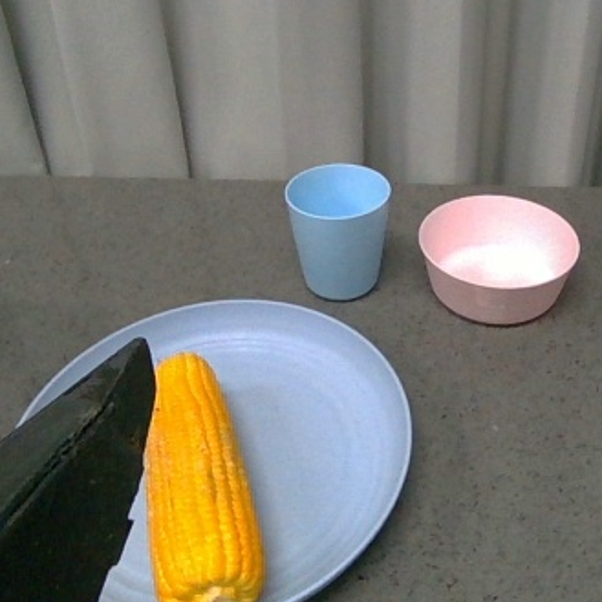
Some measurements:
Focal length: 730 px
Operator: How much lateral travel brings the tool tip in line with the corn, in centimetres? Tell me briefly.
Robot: Estimate: 9.1cm to the left.
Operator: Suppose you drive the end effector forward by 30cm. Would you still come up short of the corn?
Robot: no
